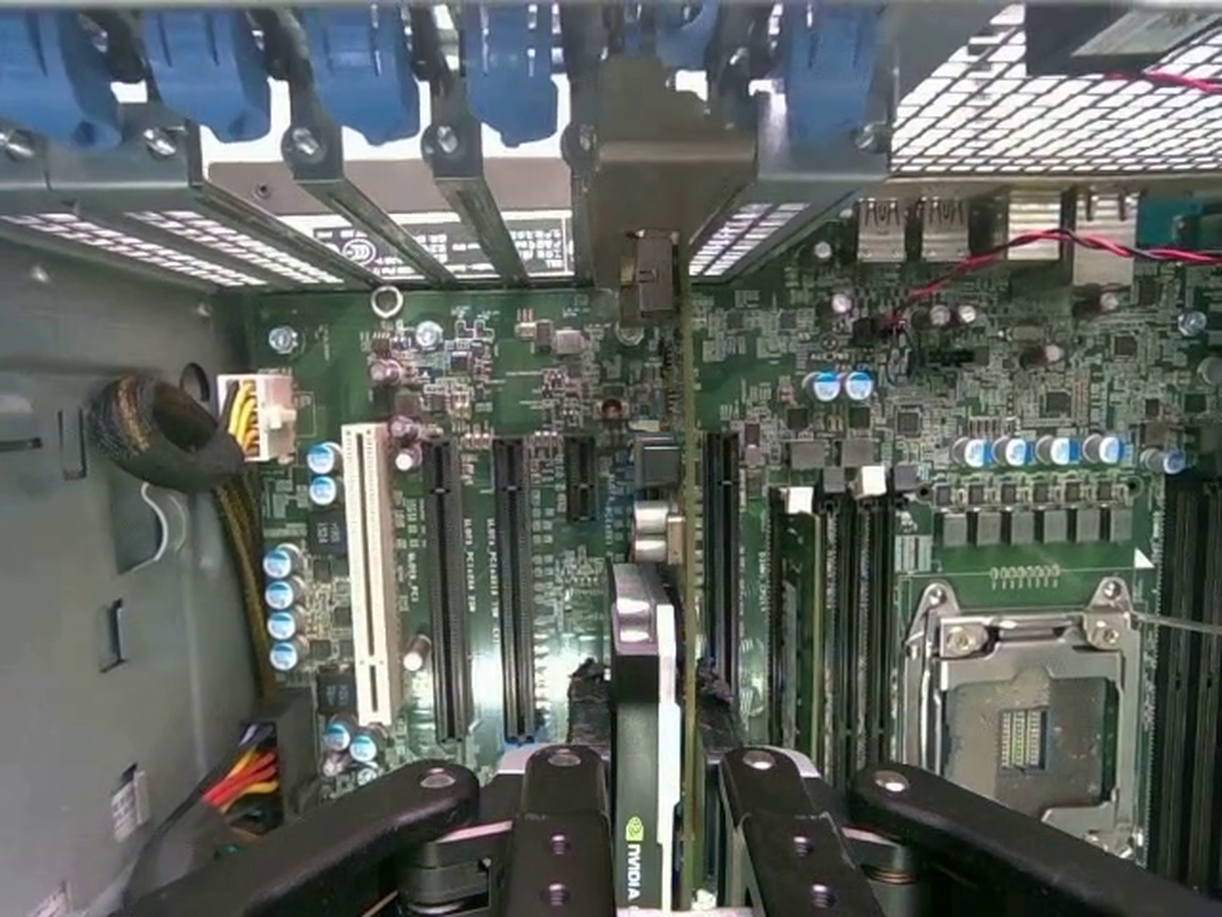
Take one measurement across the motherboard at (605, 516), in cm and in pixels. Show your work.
True size: about 27.5 cm
Edges: (263, 488), (1161, 562)
Size in pixels = sqrt((1161 - 263)^2 + (562 - 488)^2) = 901 px
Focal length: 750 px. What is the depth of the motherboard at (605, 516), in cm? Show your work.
Depth = focal length * true size / size in pixels = 750 * 27.5 / 901 = 22.9 cm
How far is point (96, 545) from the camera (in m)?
0.159
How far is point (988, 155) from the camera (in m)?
0.169
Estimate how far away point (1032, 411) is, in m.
0.226
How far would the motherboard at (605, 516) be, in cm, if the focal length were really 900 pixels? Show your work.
Depth = focal length * true size / size in pixels = 900 * 27.5 / 901 = 27.5 cm
